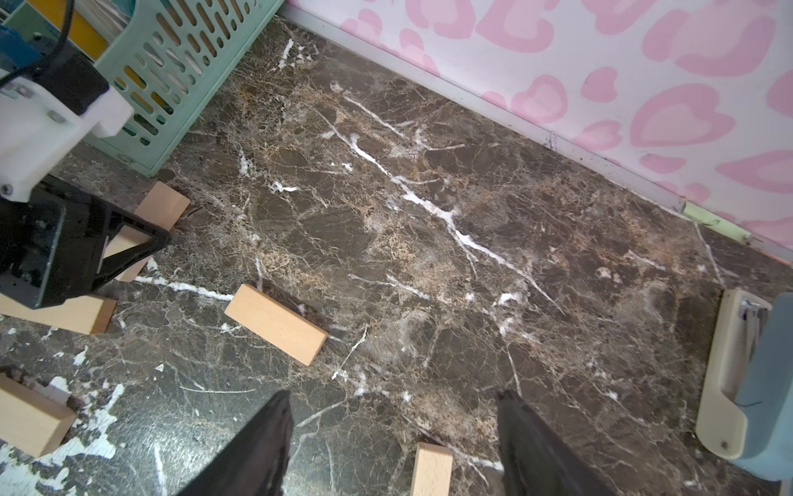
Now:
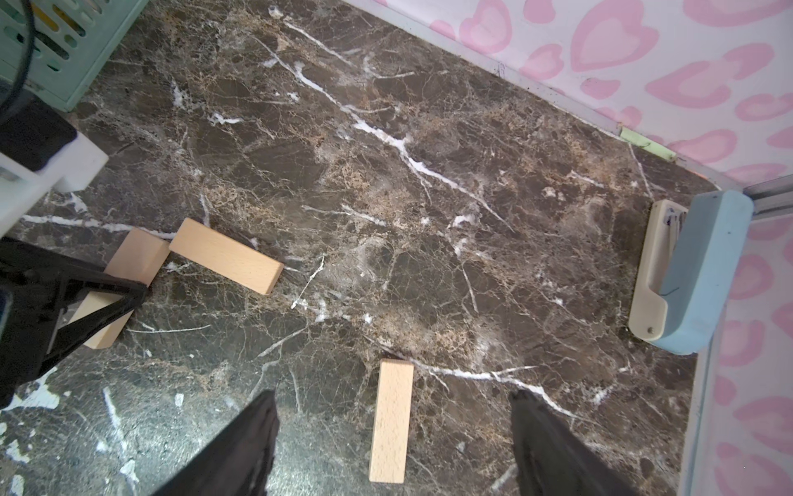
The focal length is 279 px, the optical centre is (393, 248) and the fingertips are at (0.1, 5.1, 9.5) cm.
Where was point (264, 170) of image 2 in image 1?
[316, 237]
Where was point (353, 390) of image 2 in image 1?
[387, 473]
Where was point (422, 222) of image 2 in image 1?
[466, 298]
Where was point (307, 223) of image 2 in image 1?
[353, 292]
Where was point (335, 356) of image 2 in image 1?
[371, 433]
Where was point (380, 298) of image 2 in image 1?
[420, 376]
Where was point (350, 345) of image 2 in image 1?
[388, 424]
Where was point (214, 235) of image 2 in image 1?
[266, 303]
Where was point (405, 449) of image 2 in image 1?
out of view
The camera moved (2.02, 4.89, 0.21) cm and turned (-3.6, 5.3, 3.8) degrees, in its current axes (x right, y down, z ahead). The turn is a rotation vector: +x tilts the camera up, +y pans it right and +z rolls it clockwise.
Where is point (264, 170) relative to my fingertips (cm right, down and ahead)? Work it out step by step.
Match in image 1: (316, 237)
Lens distortion: small, but non-square pixels can throw off triangulation
Depth by eye ≈ 27.0 cm
Right of the camera ≈ -12.5 cm
Down from the camera ≈ -7.0 cm
Offset = (right, down, depth) − fingertips = (-12.5, -7.0, 27.0) − (0.1, 5.1, 9.5) = (-12.6, -12.1, 17.5) cm
Between the fingers? no
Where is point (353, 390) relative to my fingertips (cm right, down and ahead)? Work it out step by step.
Match in image 1: (387, 473)
Lens distortion: small, but non-square pixels can throw off triangulation
Depth by eye ≈ 25.3 cm
Right of the camera ≈ -3.7 cm
Down from the camera ≈ 12.0 cm
Offset = (right, down, depth) − fingertips = (-3.7, 12.0, 25.3) − (0.1, 5.1, 9.5) = (-3.8, 6.9, 15.8) cm
Between the fingers? no
